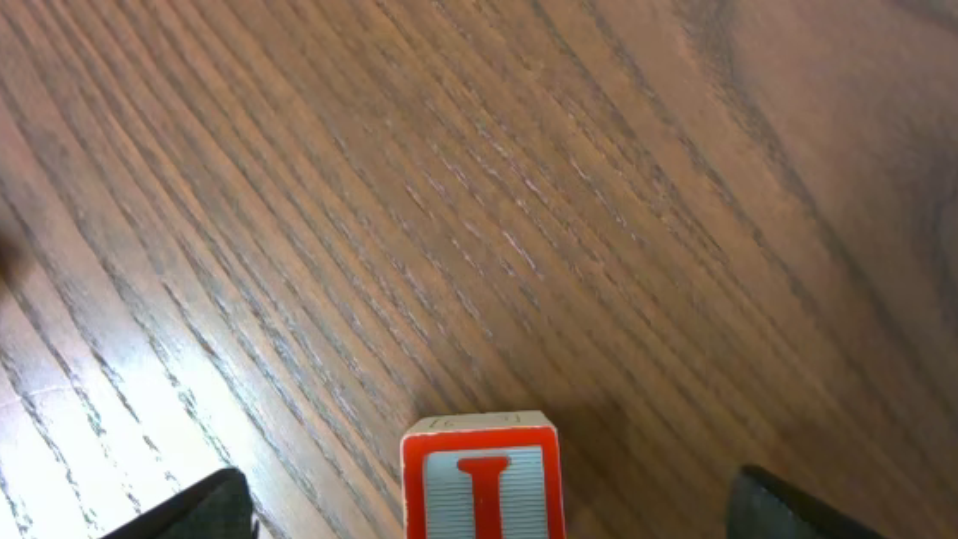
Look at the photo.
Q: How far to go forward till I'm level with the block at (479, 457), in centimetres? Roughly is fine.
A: 1
